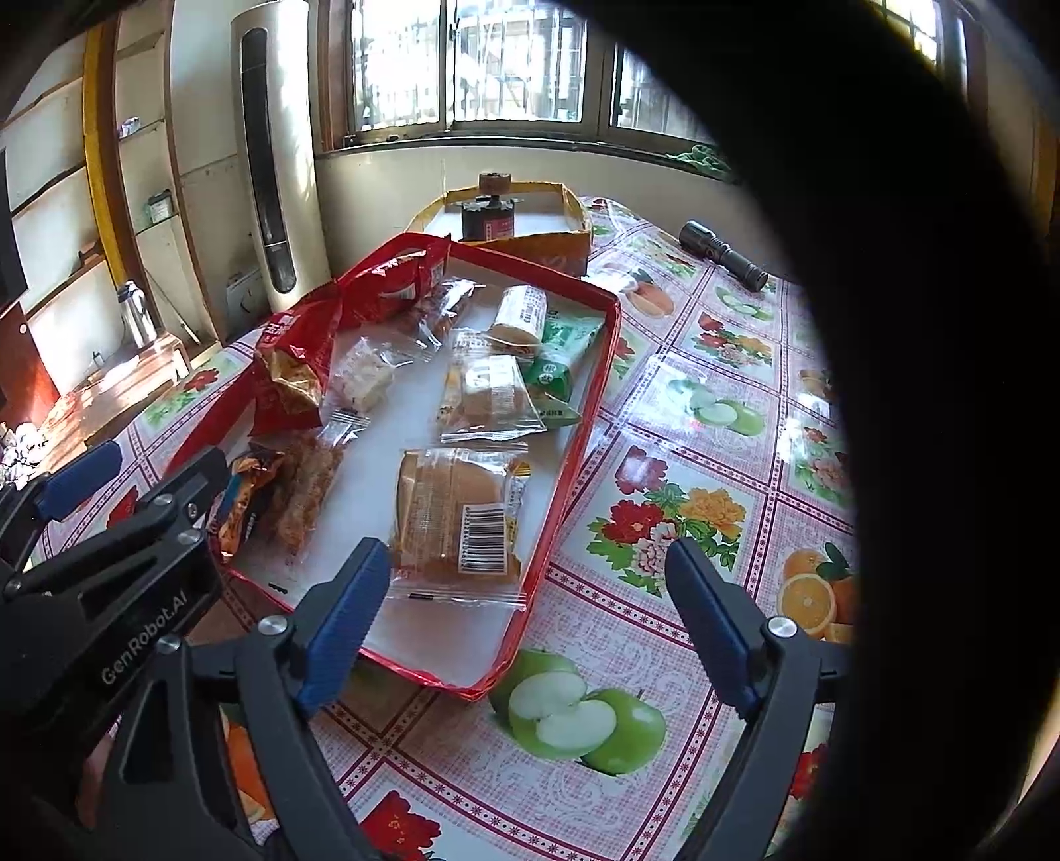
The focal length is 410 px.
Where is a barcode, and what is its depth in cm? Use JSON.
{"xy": [483, 554], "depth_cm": 15.5}
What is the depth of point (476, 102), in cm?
120.6
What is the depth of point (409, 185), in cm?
140.6
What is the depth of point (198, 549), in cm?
7.1
